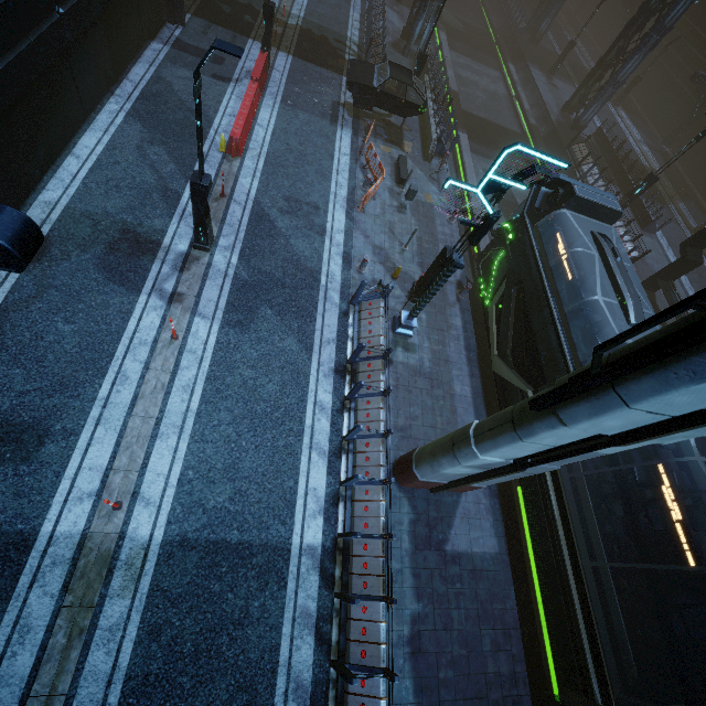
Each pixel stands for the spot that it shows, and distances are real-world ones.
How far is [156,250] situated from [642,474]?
13987 millimetres

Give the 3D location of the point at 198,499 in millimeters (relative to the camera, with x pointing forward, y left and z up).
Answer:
(8117, 3564, -3361)

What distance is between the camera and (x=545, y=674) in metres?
9.55

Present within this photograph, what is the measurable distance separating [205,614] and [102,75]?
56.5 feet

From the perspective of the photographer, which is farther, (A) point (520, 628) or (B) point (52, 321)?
(A) point (520, 628)

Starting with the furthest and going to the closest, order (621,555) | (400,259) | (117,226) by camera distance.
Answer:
(400,259) > (117,226) > (621,555)

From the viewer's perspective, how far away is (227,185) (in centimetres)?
1291

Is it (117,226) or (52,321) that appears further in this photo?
(117,226)

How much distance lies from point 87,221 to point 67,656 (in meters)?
10.6

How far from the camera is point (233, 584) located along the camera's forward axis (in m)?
7.61

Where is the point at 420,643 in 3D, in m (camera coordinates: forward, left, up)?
(8.19, -1.57, -6.74)

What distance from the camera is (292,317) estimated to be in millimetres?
11203

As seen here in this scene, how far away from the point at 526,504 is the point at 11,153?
55.1ft

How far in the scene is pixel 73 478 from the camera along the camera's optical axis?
7578 millimetres

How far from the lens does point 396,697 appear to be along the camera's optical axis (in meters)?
7.59

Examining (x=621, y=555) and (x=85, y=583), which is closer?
(x=85, y=583)

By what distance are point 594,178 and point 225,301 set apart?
80.7ft

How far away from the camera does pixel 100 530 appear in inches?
288

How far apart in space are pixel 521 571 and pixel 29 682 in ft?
38.6

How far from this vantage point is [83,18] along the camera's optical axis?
421 inches

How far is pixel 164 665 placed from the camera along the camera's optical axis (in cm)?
671

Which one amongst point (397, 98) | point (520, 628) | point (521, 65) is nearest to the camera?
point (520, 628)

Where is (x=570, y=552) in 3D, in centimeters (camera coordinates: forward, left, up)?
(826, -510, -466)
